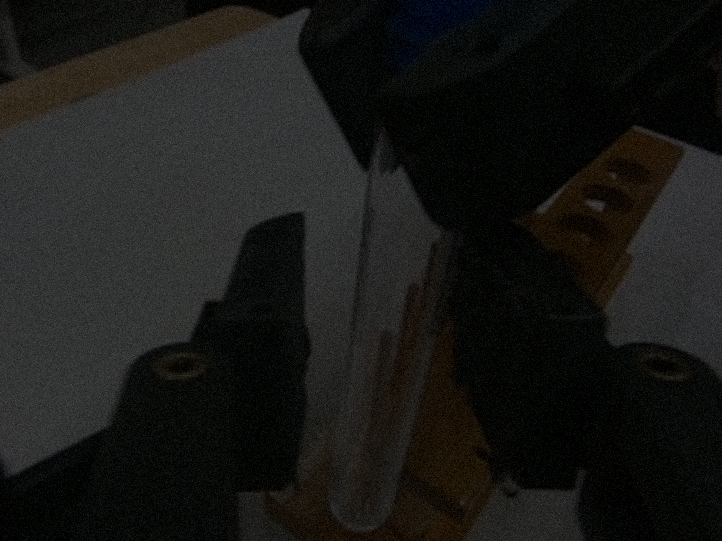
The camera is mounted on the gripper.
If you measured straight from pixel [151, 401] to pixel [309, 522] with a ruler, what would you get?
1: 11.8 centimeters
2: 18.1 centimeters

2

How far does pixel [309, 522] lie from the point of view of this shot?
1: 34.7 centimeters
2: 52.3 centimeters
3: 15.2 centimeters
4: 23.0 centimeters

4

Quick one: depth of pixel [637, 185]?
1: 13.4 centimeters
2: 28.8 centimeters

2

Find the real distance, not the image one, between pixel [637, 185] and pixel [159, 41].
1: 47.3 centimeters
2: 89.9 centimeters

1

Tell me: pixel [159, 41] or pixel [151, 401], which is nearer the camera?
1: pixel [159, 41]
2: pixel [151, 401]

2

